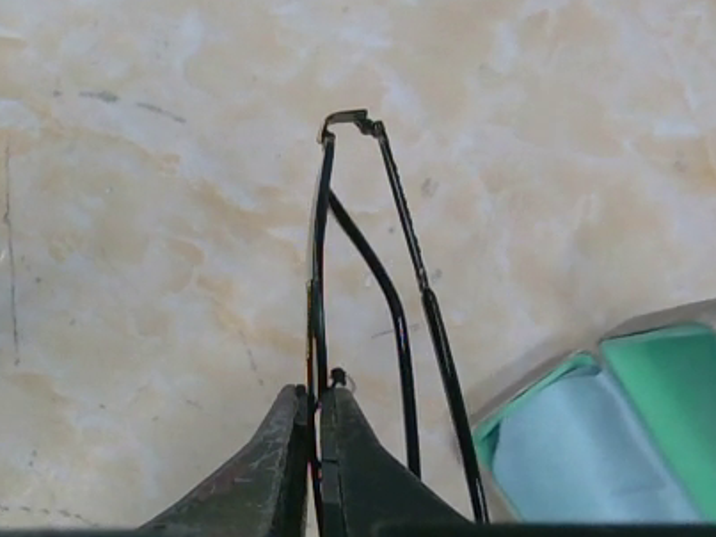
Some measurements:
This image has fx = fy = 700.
Question: quick check: the spot at pixel [667, 479] or the spot at pixel [418, 16] closer to cam? Use a full sentence.
Answer: Of the spot at pixel [667, 479] and the spot at pixel [418, 16], nearest the camera position is the spot at pixel [667, 479].

Question: quick check: the spot at pixel [150, 495] or the spot at pixel [274, 105] closer to cam? Use a full sentence.
Answer: Of the spot at pixel [150, 495] and the spot at pixel [274, 105], nearest the camera position is the spot at pixel [150, 495].

Question: quick check: the spot at pixel [645, 413] or the spot at pixel [704, 201] closer to cam? Use a full sentence.
Answer: Of the spot at pixel [645, 413] and the spot at pixel [704, 201], nearest the camera position is the spot at pixel [645, 413].

